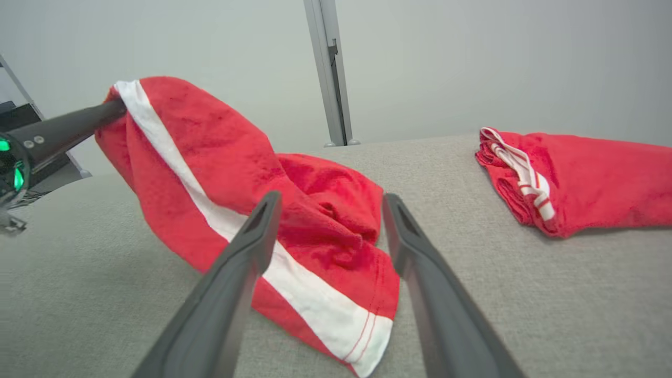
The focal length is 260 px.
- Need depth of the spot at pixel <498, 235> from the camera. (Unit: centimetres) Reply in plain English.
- The range from the camera to the spot at pixel <498, 235> is 21.8 cm.
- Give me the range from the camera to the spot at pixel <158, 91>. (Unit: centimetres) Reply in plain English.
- The range from the camera to the spot at pixel <158, 91> is 19.2 cm.
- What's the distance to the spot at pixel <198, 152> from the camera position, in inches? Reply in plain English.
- The spot at pixel <198, 152> lies at roughly 7.7 in from the camera.
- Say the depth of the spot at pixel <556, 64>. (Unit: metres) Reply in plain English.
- In this image, the depth of the spot at pixel <556, 64> is roughly 0.547 m.
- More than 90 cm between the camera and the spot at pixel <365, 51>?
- No.
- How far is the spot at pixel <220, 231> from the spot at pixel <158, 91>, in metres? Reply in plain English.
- Taking depth into account, the spot at pixel <220, 231> and the spot at pixel <158, 91> are 0.117 m apart.
